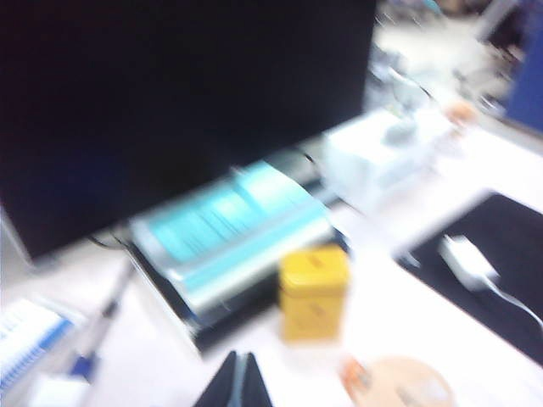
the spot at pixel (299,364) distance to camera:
51.1 cm
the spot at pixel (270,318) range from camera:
56.6 cm
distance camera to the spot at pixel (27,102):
33.6 cm
